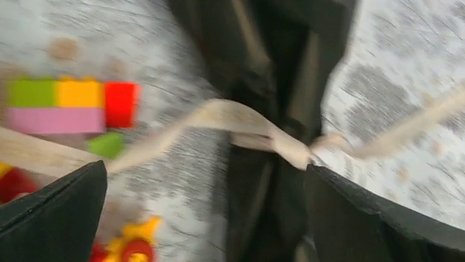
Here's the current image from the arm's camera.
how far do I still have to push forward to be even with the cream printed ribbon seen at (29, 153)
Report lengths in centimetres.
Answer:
Around 7.1 centimetres
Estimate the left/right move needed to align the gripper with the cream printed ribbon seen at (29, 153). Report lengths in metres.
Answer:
Left by 0.127 metres
